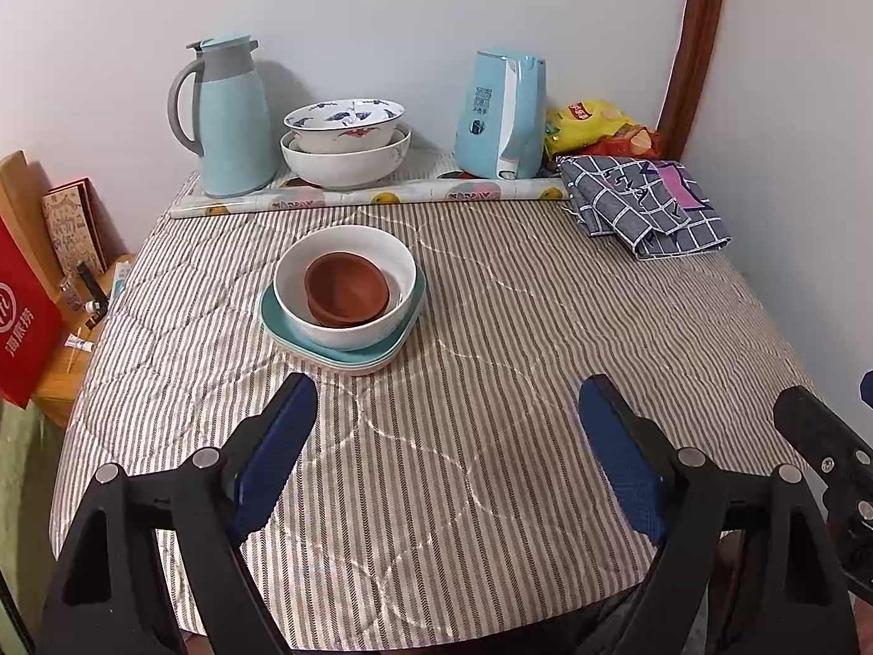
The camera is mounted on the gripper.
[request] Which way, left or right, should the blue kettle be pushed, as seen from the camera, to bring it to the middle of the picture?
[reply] right
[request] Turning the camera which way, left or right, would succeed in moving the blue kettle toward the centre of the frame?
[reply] left
